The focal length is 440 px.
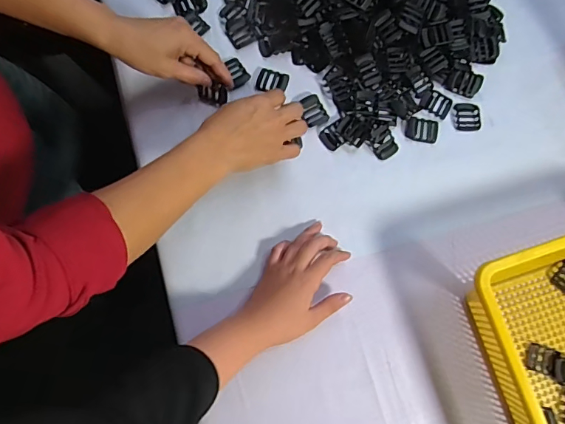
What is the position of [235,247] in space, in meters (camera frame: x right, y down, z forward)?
(-0.052, 0.040, 0.491)

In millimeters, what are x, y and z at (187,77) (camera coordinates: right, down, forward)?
(-104, -148, 484)

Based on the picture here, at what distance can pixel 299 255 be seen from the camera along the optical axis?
0.46 meters

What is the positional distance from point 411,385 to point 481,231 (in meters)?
0.19

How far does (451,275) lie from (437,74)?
245mm

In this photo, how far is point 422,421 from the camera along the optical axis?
0.45m

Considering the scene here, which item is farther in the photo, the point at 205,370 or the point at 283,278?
the point at 283,278

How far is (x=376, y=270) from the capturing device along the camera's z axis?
0.49 metres

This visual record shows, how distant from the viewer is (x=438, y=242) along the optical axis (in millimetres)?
496

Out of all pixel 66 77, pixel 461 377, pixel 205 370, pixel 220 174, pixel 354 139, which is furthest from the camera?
pixel 66 77

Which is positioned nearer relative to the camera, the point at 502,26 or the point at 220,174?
the point at 220,174

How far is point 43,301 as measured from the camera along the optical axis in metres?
0.28

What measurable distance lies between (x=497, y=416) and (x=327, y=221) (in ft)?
0.91

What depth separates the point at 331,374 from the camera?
1.516ft

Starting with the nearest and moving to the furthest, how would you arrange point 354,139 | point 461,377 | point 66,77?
point 461,377
point 354,139
point 66,77

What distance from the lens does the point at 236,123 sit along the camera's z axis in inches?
16.54

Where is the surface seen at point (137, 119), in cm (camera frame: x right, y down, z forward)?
(-17.0, -10.9, 52.1)

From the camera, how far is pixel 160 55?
0.46 metres

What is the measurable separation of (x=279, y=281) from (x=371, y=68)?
0.28 metres

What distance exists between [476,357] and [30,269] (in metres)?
0.43

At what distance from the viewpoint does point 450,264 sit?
490 millimetres

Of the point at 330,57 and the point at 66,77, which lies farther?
the point at 66,77

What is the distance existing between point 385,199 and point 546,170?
203 mm
